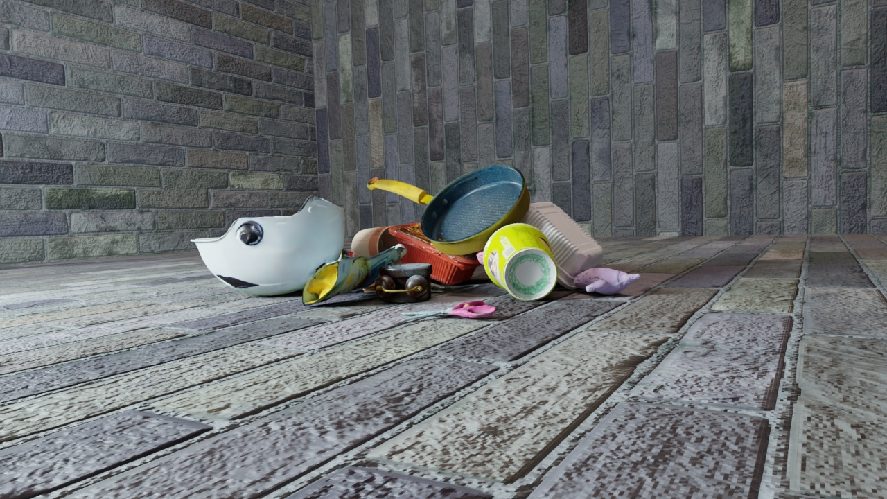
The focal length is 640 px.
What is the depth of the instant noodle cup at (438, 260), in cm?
120.1
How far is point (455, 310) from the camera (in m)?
0.800
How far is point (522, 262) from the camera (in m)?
0.902
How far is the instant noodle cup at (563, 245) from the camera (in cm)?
108.4
